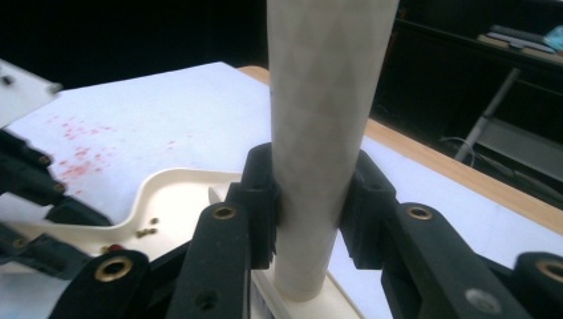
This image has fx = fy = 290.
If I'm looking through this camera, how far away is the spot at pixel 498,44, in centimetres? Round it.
About 91 centimetres from the camera.

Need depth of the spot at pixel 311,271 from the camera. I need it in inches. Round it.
4 inches from the camera.

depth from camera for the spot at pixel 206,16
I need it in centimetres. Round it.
131 centimetres or so.

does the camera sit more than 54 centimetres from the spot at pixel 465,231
No.

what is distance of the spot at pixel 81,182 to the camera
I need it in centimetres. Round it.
Approximately 27 centimetres.

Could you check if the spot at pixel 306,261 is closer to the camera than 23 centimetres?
Yes.

